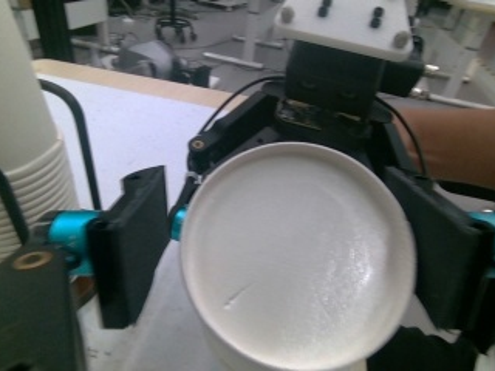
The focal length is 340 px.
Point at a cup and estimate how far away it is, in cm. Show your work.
Location: (297, 258)
Endpoints: (181, 256), (415, 256)
Span in the image = 415 − 181 = 234 px
Actual span ≈ 5.8 cm
Depth = focal length × actual span / span in the image = 340 × 5.8 / 234 = 8.4 cm
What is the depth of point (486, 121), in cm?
27.0
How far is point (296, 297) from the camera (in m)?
0.082
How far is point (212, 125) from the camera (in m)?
0.164
